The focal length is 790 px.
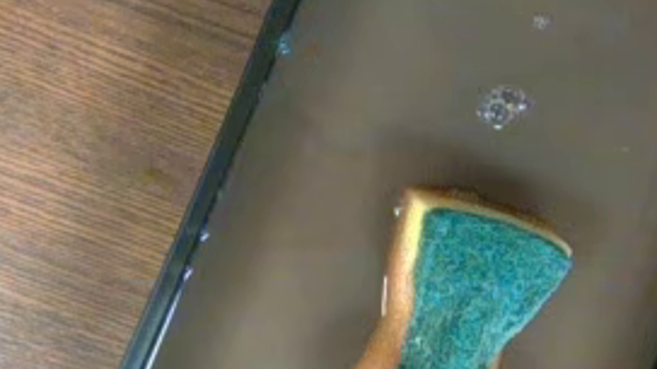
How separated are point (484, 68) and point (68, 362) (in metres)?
0.177

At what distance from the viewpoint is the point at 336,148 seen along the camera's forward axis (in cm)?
27.0

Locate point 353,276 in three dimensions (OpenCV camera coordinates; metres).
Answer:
(0.009, 0.032, 0.275)

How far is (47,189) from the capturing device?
10.43 inches

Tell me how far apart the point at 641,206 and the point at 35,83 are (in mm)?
215

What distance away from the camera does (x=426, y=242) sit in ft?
0.823

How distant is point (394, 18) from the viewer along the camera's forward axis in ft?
0.873

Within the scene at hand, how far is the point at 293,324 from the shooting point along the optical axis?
0.275m

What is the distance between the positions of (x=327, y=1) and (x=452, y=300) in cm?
10.7

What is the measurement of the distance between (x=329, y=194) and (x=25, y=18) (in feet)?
0.385

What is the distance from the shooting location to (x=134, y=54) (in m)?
0.263

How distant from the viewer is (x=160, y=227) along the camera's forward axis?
10.63 inches

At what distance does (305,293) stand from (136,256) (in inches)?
2.35

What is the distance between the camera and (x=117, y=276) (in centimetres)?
27.1

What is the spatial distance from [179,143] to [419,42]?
89 mm

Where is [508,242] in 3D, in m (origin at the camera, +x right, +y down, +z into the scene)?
(0.057, 0.018, 0.251)

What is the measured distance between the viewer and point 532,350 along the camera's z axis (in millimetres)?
284

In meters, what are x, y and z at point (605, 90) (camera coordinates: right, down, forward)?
(0.097, -0.033, 0.276)
